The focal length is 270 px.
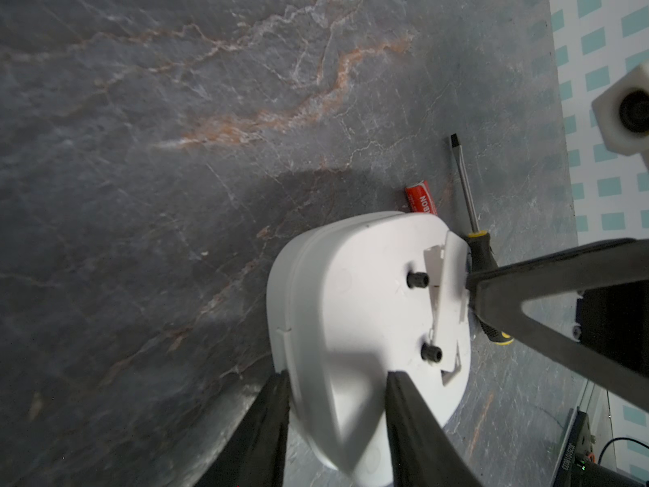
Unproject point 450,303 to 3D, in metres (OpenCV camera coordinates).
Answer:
(0.058, 0.025, 0.123)

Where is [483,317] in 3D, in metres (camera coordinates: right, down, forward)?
(0.073, 0.032, 0.123)

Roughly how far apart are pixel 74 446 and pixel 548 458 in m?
0.437

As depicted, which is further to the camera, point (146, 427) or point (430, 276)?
point (430, 276)

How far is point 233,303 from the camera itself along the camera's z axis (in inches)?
4.16

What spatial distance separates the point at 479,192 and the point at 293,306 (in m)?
0.212

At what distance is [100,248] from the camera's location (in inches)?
3.28

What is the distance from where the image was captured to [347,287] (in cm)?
9.2

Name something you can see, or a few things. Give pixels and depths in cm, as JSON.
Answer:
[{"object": "screwdriver", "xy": [472, 219], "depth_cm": 21.4}]

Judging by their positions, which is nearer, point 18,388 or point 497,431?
point 18,388

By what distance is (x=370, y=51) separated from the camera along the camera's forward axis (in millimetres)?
158

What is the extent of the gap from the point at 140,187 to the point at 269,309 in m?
0.060

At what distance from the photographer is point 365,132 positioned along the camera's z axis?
15.2 cm

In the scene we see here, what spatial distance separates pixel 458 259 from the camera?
0.130 metres

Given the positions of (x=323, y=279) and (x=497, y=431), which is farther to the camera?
(x=497, y=431)

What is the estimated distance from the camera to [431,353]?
4.40 inches

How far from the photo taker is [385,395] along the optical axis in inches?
3.80

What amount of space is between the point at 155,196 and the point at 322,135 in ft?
0.255
